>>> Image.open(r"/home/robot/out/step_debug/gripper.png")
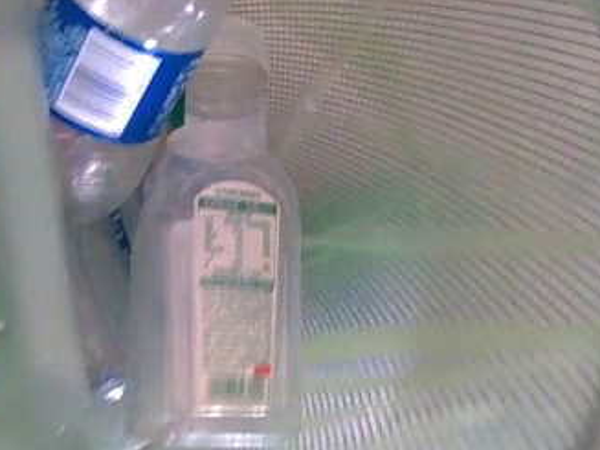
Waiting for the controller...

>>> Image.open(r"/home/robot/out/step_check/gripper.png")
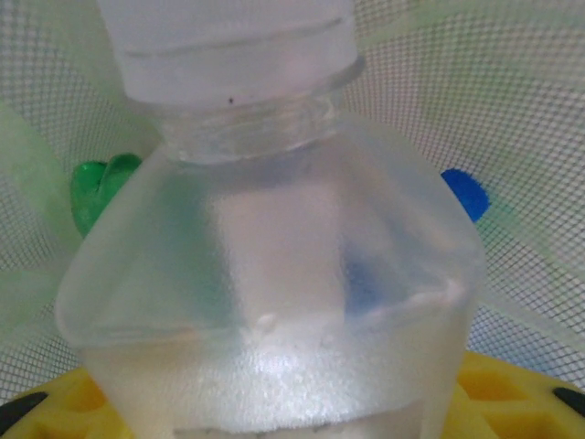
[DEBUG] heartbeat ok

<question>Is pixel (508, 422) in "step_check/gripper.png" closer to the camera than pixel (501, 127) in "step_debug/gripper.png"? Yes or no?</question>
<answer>yes</answer>
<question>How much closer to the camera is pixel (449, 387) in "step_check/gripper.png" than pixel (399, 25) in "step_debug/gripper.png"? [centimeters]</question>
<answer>16.6 cm</answer>
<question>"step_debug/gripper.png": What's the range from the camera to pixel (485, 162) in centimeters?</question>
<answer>21.6 cm</answer>
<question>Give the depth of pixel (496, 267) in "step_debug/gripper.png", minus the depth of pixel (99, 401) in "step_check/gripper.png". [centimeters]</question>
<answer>14.1 cm</answer>
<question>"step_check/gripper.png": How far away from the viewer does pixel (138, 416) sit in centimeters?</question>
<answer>5.9 cm</answer>
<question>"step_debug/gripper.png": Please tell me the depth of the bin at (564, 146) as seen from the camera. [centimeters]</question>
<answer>20.0 cm</answer>
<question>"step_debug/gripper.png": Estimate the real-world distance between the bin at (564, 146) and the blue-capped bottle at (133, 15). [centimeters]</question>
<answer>12.8 cm</answer>
